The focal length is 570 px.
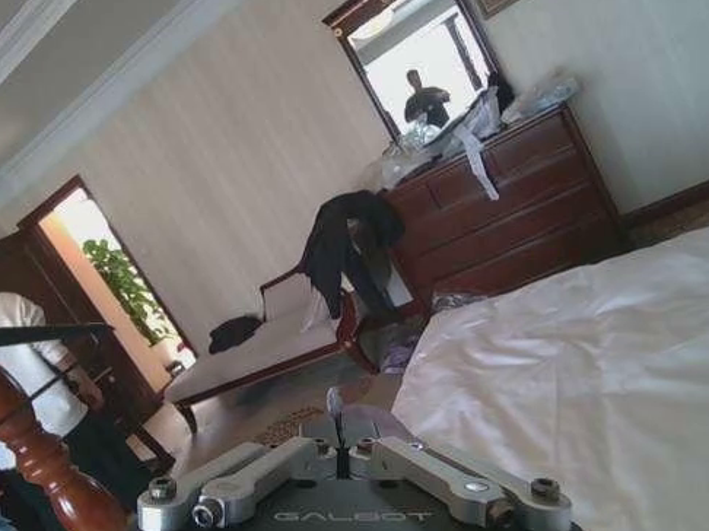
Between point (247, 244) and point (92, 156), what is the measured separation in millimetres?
1432

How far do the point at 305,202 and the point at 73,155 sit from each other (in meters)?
1.990

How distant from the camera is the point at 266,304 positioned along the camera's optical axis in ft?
13.828

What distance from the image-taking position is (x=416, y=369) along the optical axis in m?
1.550

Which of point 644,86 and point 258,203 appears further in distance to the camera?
point 258,203

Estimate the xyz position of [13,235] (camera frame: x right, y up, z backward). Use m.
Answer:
(-2.969, 0.266, -4.749)

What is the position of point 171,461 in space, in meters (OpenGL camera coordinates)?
(-1.231, -1.323, -3.682)

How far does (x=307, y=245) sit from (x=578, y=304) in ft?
6.712

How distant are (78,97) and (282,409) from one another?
2.698 meters

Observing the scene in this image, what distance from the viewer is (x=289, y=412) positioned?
11.368 feet

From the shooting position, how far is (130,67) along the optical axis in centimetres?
395.1

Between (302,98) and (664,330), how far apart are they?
9.631 ft

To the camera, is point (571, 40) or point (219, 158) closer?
point (571, 40)

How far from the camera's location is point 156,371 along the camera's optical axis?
565.7 centimetres

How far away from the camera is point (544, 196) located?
299.4cm

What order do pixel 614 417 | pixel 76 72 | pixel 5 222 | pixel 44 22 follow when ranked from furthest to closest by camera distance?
pixel 5 222 > pixel 76 72 > pixel 44 22 > pixel 614 417

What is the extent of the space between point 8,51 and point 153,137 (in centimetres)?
122.8

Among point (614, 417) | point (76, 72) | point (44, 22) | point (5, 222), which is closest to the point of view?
point (614, 417)

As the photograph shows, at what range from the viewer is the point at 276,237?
4.098 meters

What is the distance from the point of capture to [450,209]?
3.156 m

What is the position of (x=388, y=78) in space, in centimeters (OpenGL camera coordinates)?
(19.3, 109.0, -342.4)

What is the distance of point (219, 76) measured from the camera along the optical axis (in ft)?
12.423

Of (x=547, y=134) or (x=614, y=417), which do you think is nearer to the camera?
(x=614, y=417)
